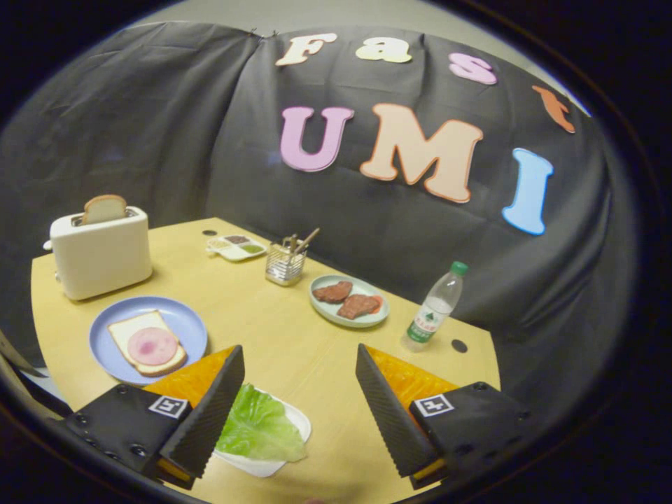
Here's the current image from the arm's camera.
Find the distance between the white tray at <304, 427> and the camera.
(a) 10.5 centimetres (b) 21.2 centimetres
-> (b)
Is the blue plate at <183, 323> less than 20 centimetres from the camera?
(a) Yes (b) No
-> (b)
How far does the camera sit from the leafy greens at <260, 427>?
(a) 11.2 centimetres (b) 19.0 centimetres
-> (b)
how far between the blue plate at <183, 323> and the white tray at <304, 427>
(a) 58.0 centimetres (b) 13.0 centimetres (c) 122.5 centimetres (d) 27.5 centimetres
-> (d)
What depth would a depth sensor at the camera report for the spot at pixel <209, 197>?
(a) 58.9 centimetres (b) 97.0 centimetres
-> (b)
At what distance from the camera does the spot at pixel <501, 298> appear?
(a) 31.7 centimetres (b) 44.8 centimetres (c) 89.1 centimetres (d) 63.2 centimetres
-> (d)
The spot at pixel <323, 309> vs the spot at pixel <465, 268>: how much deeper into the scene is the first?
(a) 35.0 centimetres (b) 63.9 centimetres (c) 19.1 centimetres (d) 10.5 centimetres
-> (d)
